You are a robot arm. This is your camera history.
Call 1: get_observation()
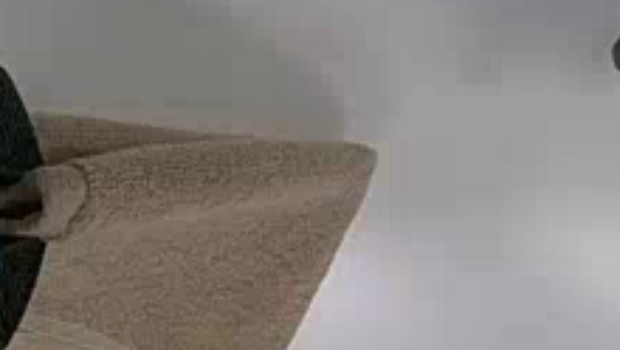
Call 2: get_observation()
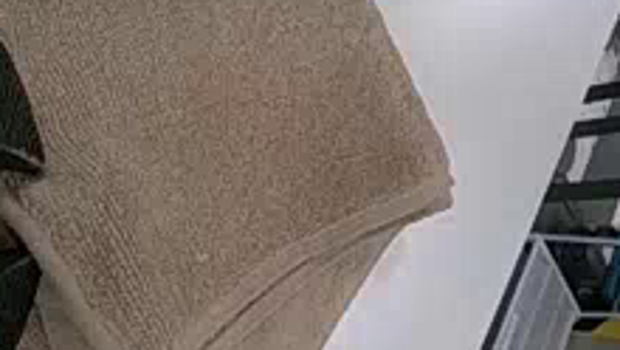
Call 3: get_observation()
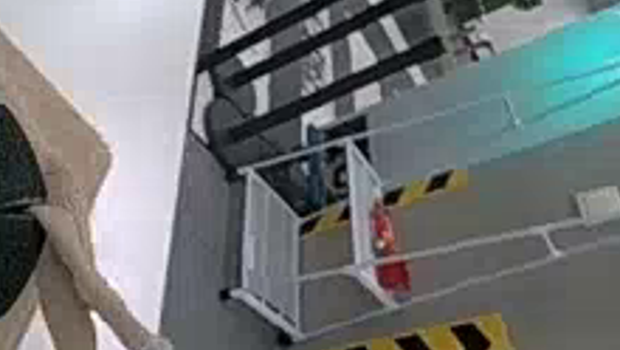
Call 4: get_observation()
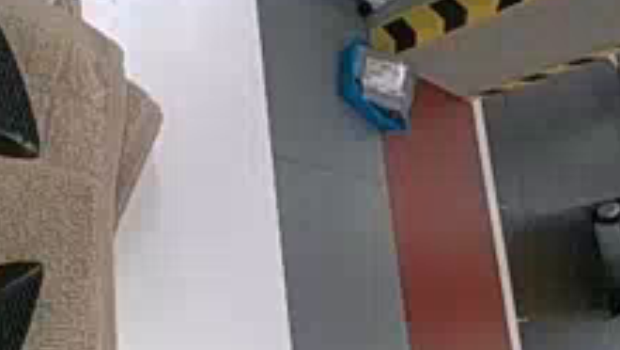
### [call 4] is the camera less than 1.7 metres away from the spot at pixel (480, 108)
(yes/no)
No

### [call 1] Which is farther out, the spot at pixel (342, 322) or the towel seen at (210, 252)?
The spot at pixel (342, 322), it's more distant.

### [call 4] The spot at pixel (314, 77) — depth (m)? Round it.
Around 1.94 metres.

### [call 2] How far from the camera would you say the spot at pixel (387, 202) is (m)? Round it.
That's 0.29 metres.

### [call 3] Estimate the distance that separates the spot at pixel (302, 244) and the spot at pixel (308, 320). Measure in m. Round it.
Somewhere around 0.35 metres.

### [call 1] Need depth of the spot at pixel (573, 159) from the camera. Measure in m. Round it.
Estimated at 0.43 metres.

